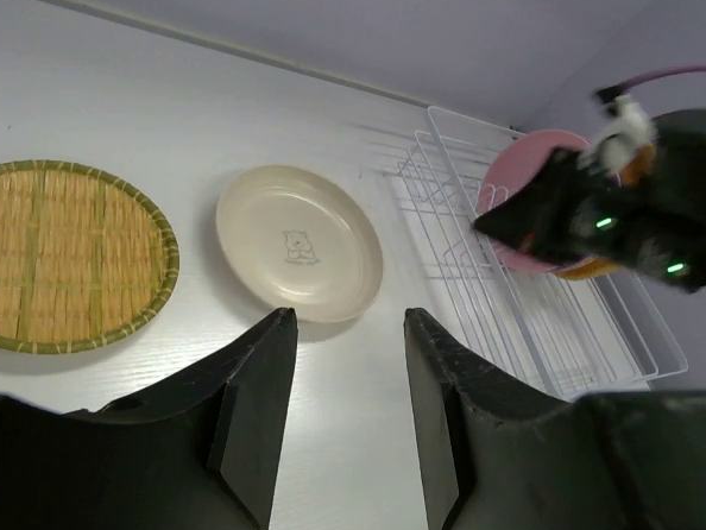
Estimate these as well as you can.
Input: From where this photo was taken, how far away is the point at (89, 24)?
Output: Close to 21.3 inches.
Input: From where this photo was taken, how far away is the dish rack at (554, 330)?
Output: Close to 27.0 inches.
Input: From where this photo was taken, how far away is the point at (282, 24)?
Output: Close to 26.6 inches.
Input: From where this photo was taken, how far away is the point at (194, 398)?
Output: Close to 3.0 inches.
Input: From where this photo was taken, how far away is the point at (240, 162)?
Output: Close to 21.4 inches.
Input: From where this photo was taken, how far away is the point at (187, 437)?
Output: Close to 2.4 inches.
